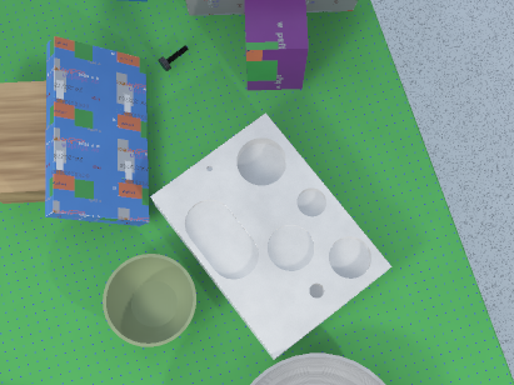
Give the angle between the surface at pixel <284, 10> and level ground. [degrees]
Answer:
0
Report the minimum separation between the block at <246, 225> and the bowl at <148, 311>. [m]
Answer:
0.015
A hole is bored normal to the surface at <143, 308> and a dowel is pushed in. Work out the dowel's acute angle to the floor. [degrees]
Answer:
90
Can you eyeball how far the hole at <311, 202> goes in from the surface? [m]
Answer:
0.009
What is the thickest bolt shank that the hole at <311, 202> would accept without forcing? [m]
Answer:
0.027
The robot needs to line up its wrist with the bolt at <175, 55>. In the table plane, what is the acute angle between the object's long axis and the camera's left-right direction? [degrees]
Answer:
40
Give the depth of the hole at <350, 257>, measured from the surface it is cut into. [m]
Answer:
0.009
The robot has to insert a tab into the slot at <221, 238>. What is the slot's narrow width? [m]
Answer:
0.044
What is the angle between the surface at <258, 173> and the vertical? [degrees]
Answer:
90
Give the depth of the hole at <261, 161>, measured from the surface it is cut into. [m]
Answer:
0.016
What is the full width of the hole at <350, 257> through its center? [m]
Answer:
0.039
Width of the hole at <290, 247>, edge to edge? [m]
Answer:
0.043
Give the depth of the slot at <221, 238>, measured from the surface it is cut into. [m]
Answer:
0.005
